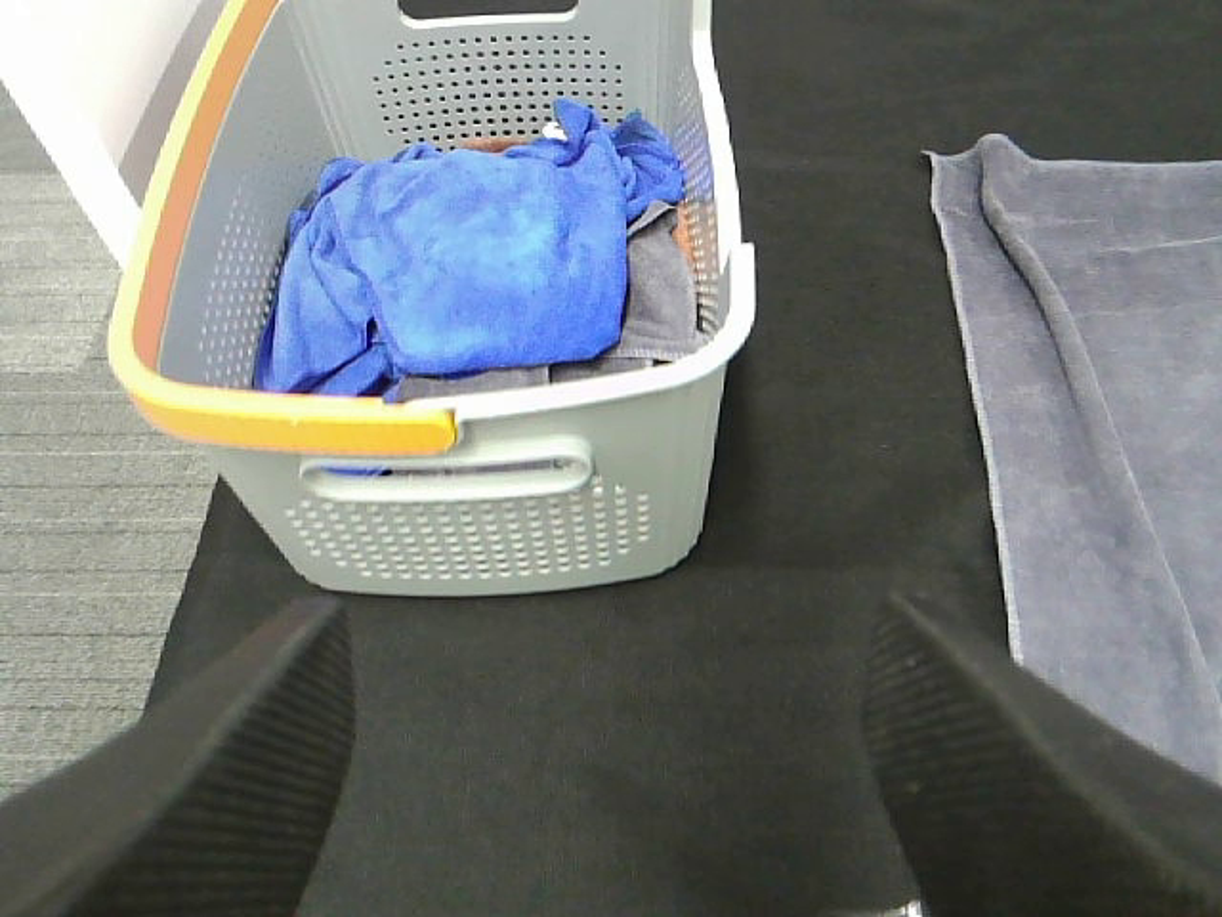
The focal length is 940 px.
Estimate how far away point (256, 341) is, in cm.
52.0
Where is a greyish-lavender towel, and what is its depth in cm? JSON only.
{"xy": [1083, 262], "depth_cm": 64.7}
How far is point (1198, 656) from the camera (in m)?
0.472
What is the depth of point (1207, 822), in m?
0.071
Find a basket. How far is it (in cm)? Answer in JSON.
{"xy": [566, 486], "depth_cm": 40.3}
